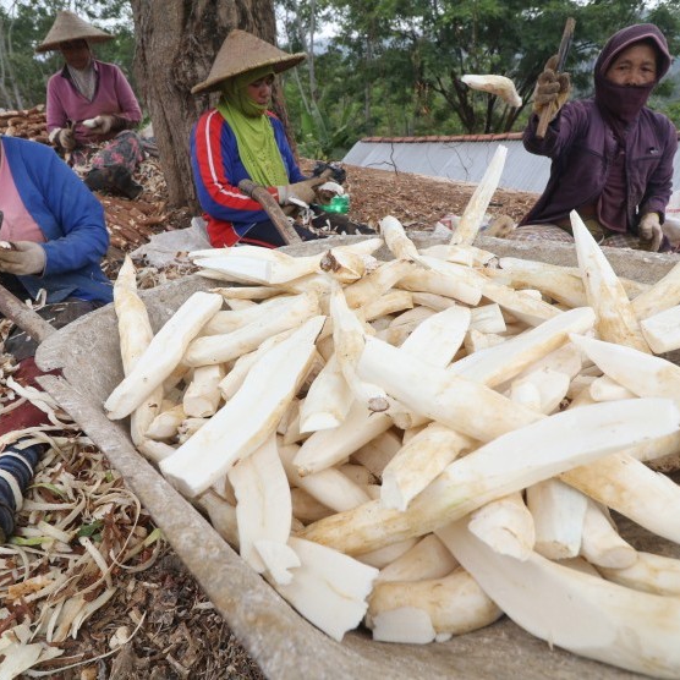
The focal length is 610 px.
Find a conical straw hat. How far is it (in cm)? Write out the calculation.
Pixel: (246, 59)
Edges: (192, 88), (302, 51)
Size in pixels = sqrt((302 - 192)**2 + (88 - 51)**2) = 116 px
Physical size ~ 43.3 cm
Depth = focal length * physical size / size in pixels = 610 * 43.3 / 116 = 227.7 cm
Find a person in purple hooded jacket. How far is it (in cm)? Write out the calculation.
Pixel: (606, 146)
Edges: (598, 241), (625, 28)
Size in pixels = sqrt((625 - 598)**2 + (241 - 28)**2) = 215 px
Physical size ~ 78.3 cm
Depth = focal length * physical size / size in pixels = 610 * 78.3 / 215 = 222.2 cm
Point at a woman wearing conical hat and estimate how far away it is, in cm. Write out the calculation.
Pixel: (248, 149)
Edges: (231, 32), (263, 245)
Size in pixels = sqrt((263 - 231)**2 + (245 - 32)**2) = 215 px
Physical size ~ 82.8 cm
Depth = focal length * physical size / size in pixels = 610 * 82.8 / 215 = 234.9 cm
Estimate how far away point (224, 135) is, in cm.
236.0
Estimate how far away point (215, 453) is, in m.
0.931
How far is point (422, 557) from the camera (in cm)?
91.2
